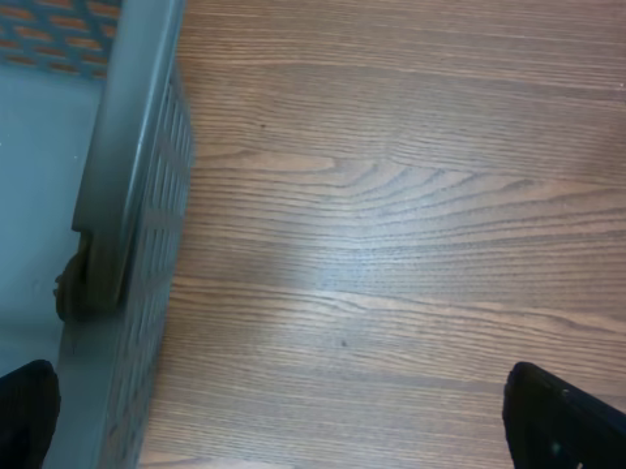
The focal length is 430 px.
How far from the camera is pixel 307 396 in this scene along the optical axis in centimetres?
39.2

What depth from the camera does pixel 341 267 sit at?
39.8 centimetres

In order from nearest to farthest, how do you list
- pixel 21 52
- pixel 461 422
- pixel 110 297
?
pixel 110 297
pixel 21 52
pixel 461 422

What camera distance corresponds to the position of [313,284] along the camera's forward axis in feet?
1.297

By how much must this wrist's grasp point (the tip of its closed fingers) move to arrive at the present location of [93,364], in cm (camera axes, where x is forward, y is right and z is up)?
(5.2, -7.1, -1.3)

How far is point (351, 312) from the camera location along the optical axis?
15.68 inches

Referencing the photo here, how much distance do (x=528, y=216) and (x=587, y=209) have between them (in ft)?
0.190

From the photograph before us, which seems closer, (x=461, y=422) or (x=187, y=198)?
(x=187, y=198)

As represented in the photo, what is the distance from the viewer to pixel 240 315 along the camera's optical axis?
15.24 inches

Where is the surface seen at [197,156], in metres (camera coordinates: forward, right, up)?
(0.387, -0.108, 0.072)

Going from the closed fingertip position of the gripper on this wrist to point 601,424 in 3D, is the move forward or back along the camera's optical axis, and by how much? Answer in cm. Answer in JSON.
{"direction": "back", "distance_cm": 2.5}

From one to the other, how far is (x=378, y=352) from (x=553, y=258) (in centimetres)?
18.9

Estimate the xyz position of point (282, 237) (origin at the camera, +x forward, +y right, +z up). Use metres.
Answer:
(0.393, -0.029, -0.003)

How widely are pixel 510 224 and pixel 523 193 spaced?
0.033m

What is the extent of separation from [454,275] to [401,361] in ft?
0.311

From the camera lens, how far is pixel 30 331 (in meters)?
0.360

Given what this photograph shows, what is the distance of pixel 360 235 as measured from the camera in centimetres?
40.1

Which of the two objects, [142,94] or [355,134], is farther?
[355,134]

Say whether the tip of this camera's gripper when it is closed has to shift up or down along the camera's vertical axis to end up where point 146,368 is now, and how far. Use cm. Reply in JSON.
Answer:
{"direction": "down", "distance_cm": 6.5}

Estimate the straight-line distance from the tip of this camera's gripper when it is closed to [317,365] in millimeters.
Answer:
311

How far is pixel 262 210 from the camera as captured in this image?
1.287 ft

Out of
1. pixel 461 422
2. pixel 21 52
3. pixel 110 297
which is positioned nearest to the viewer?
pixel 110 297

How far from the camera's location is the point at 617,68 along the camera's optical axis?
17.02 inches

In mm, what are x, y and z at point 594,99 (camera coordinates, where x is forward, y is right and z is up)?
(429, 269, 130)

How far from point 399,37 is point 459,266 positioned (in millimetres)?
225

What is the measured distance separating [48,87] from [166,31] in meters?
0.298

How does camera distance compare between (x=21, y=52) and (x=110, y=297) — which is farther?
(x=21, y=52)
